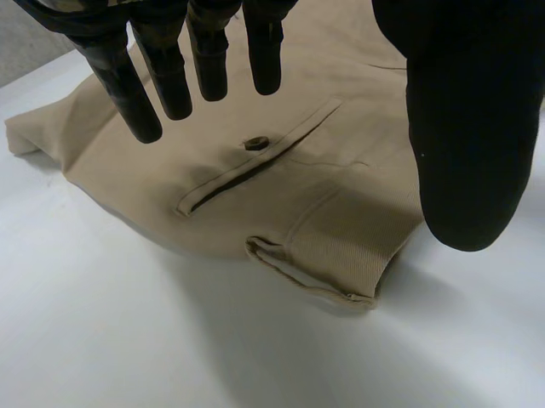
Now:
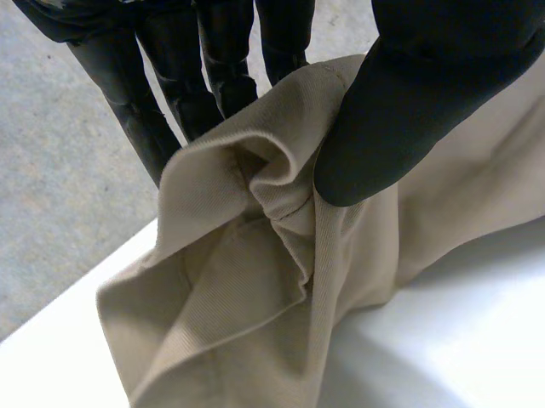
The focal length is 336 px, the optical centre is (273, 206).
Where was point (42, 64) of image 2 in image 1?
out of view
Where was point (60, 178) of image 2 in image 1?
out of view
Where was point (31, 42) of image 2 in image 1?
out of view
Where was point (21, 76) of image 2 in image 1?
out of view
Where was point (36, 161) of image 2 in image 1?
out of view
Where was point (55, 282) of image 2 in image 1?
out of view
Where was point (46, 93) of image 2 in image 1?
out of view
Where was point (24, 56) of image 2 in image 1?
out of view
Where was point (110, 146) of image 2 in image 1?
out of view
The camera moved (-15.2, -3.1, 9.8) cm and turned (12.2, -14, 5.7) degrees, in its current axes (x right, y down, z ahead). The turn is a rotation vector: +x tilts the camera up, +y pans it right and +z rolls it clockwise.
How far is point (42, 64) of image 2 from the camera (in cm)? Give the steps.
Same point in image 1: out of view, so can't triangulate
Depth by eye ~ 53.0 cm
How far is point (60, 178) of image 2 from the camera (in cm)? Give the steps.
Same point in image 1: out of view, so can't triangulate
Depth by eye ~ 57.1 cm
